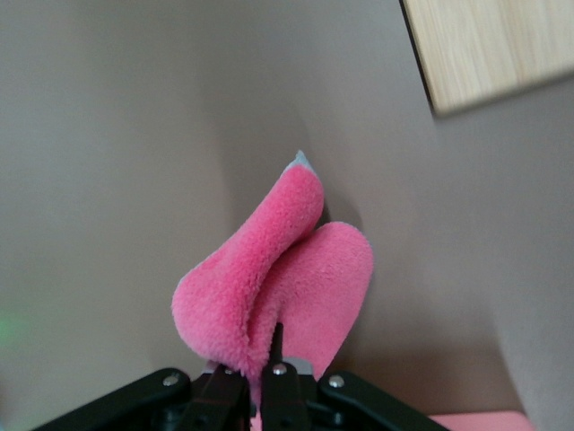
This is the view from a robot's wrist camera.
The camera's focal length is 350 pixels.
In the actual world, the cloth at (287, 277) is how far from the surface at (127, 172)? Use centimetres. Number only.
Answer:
25.7
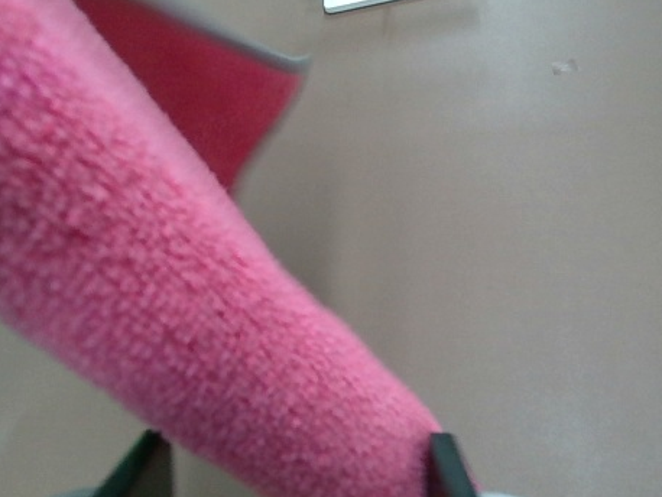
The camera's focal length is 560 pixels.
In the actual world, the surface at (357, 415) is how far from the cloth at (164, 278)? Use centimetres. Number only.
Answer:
5.9
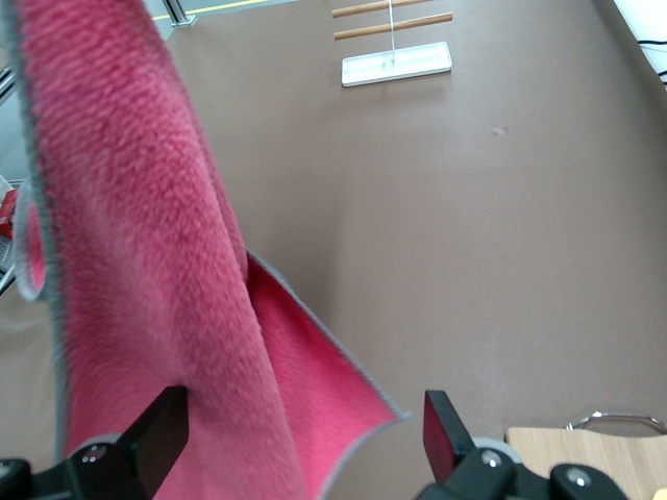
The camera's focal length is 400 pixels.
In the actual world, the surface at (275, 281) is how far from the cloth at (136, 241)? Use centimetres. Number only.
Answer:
13.2
